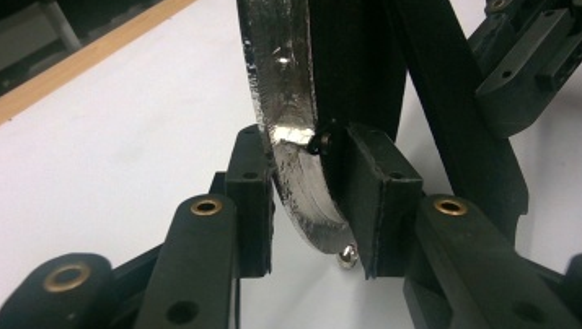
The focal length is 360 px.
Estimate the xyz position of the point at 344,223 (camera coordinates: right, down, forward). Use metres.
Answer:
(0.016, 0.018, 0.105)

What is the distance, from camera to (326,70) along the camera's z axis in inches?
3.53

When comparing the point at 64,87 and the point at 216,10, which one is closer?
the point at 64,87

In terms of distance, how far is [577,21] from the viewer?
132 mm

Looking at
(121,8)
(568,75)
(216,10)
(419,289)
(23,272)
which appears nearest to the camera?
(419,289)

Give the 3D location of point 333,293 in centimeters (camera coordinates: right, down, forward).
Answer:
(1.9, 5.7, 15.4)

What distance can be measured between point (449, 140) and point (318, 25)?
6.5 cm

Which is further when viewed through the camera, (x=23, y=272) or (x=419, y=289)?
(x=23, y=272)

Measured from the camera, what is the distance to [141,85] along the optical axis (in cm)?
30.8

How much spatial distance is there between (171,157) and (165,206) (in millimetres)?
43

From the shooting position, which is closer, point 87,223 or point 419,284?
point 419,284

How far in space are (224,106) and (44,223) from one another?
0.138 m

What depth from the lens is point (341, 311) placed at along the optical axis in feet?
0.486

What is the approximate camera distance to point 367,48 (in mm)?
104

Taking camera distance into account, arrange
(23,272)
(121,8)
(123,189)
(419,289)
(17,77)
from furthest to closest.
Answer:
(121,8) > (17,77) > (123,189) > (23,272) > (419,289)

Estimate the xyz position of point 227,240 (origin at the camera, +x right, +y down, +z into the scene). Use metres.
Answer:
(-0.012, 0.014, 0.066)

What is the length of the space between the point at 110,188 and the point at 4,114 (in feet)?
0.680

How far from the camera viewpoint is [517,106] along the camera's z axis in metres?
0.125

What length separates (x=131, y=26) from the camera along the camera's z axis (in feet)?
1.532

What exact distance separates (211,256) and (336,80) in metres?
0.056

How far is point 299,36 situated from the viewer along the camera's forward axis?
0.079m

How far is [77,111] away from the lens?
28.9 cm

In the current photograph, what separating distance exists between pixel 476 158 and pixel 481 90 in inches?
0.99
